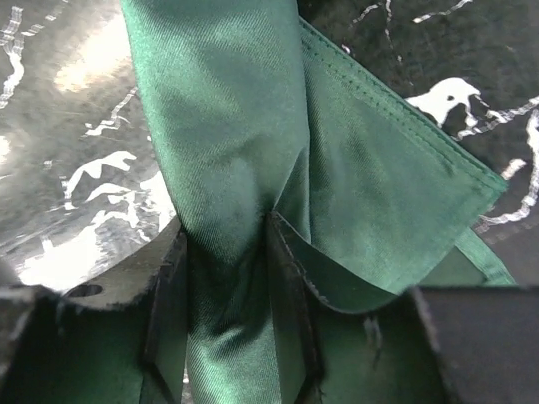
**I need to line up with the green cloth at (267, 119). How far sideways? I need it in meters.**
Best guess: 0.012 m right.

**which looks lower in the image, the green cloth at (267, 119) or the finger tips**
In the image, the finger tips appear lower than the green cloth at (267, 119).

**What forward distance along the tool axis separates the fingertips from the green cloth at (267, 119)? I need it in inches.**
Close to 0.4 in.

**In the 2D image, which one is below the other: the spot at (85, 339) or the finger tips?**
In the 2D image, the spot at (85, 339) is below the finger tips.

